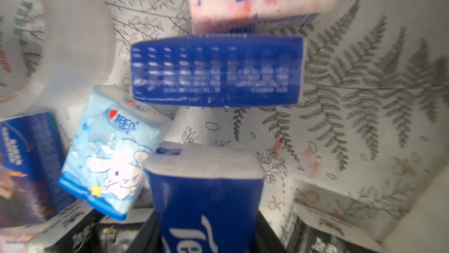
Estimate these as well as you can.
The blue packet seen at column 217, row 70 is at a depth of eight centimetres.
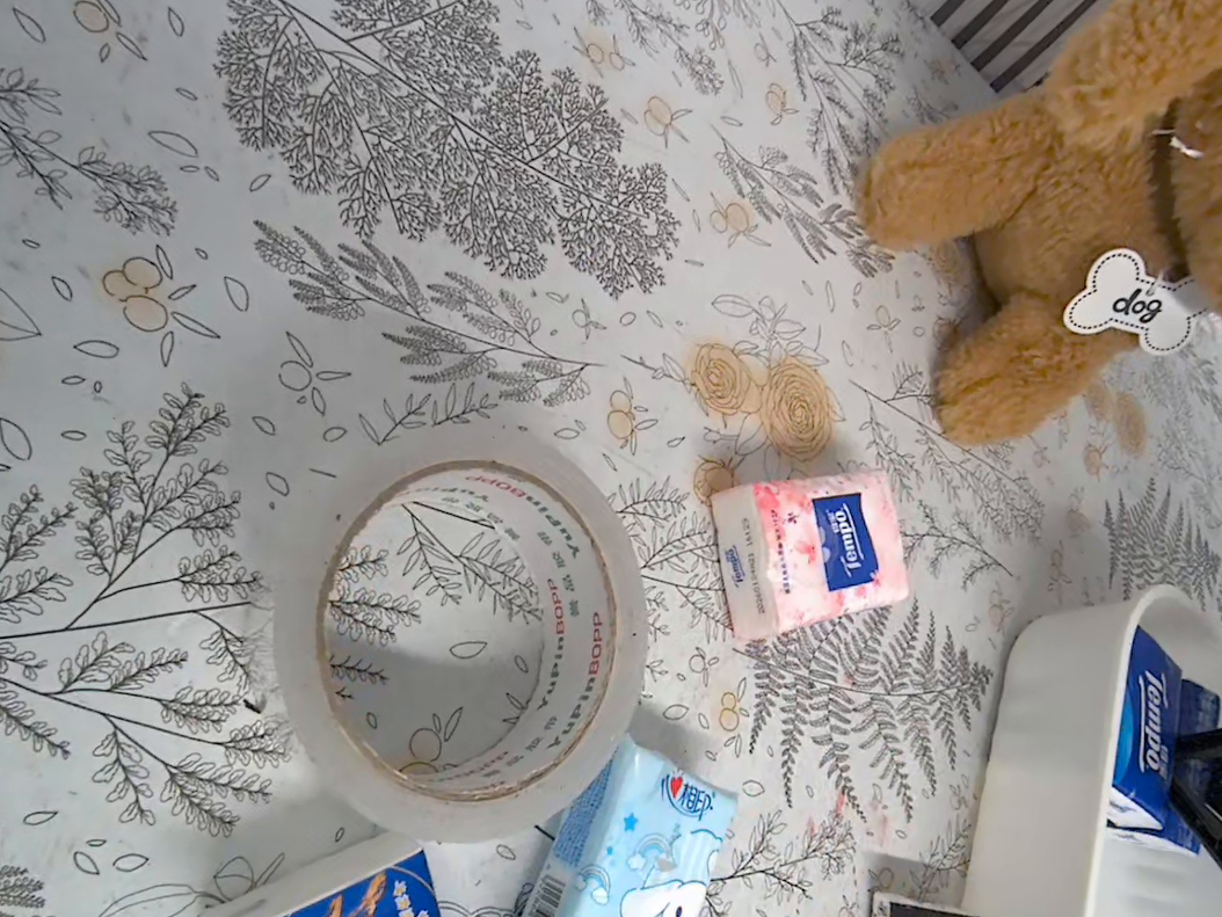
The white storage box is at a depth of thirty-two centimetres.
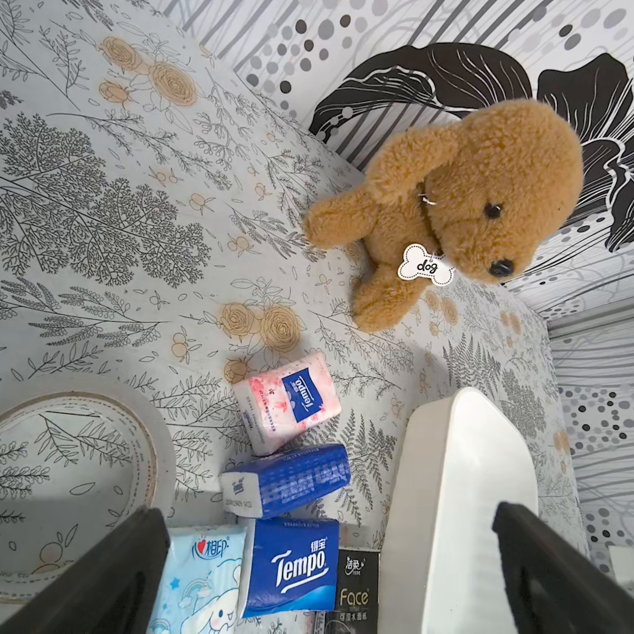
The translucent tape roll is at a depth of nineteen centimetres.
